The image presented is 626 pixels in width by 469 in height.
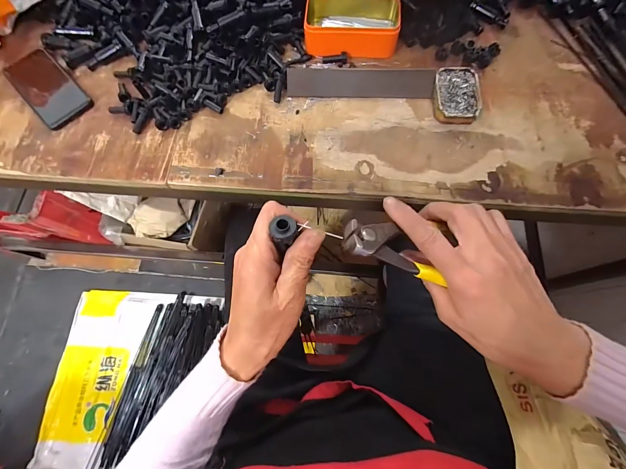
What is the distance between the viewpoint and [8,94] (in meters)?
0.479

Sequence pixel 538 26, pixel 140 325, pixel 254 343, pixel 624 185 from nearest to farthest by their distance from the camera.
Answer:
pixel 254 343, pixel 624 185, pixel 538 26, pixel 140 325

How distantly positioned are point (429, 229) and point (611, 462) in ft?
2.364

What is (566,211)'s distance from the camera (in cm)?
39.4

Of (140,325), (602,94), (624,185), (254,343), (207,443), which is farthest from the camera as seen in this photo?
(140,325)

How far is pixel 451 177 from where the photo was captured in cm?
41.5

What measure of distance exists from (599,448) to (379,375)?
0.485 m

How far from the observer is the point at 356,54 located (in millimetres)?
480

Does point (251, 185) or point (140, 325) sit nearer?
point (251, 185)

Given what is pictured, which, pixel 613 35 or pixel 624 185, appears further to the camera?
pixel 613 35

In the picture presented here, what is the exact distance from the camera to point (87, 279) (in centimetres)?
116.3

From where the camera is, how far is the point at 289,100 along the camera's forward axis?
462mm

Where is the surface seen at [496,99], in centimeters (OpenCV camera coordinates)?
(27.3, -20.1, 45.1)

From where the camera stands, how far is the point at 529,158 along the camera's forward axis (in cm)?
41.7

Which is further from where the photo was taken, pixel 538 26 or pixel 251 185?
pixel 538 26

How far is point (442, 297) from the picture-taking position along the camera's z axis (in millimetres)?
237

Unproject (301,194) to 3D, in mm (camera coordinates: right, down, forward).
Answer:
(-16, -55, 423)

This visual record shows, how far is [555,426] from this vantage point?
2.031 feet

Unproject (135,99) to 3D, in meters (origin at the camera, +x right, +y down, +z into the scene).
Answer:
(-0.267, -0.204, 0.455)

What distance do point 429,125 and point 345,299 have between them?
0.751m

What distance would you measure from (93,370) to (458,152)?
1.254 meters

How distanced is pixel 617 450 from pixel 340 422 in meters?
0.629

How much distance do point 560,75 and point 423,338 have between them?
45.7 cm
